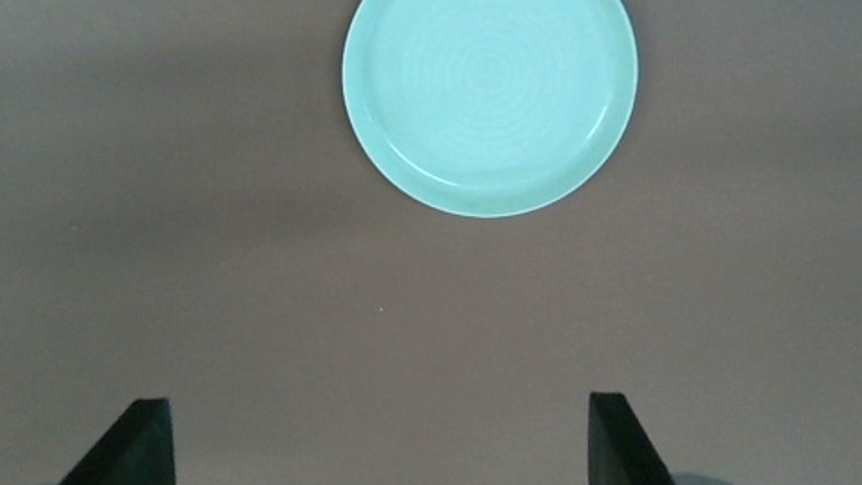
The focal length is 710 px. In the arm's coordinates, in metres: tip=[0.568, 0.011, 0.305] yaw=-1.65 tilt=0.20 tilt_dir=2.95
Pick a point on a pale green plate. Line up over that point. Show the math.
Pale green plate: pixel (490, 71)
Where the gripper would land: (422, 102)
Error right in the image ≈ 0.045 m
Error up in the image ≈ 0.020 m
Image right, in the arm's axes = (cos(yaw), sin(yaw)) = (cos(-1.65), sin(-1.65)) = (-0.079, -0.997)
Image up, in the arm's axes = (-sin(yaw), cos(yaw)) = (0.997, -0.079)
Move = error right * image right + error up * image up = 0.045 * (-0.079, -0.997) + 0.020 * (0.997, -0.079) = (0.016, -0.046) m
Target = tip + move = (0.568, 0.011) + (0.016, -0.046) = (0.584, -0.035) m
Distance to move = sqrt(0.016^2 + (-0.046)^2) = 0.049 m
Lined up before the move (within 0.02 m)? 0.049 >= 0.02, so no
